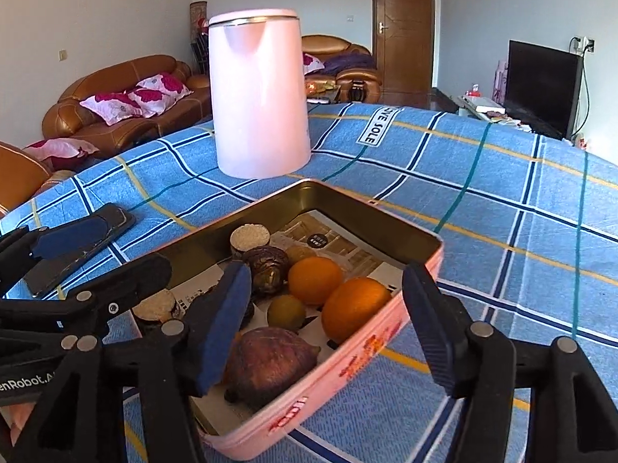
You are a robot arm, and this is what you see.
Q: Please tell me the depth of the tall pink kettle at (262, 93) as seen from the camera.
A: About 0.360 m from the camera.
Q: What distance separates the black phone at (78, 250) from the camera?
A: That's 0.249 m.
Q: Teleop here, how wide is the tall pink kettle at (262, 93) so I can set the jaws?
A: Approximately 0.123 m.
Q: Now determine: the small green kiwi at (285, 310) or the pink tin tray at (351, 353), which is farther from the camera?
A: The small green kiwi is further away.
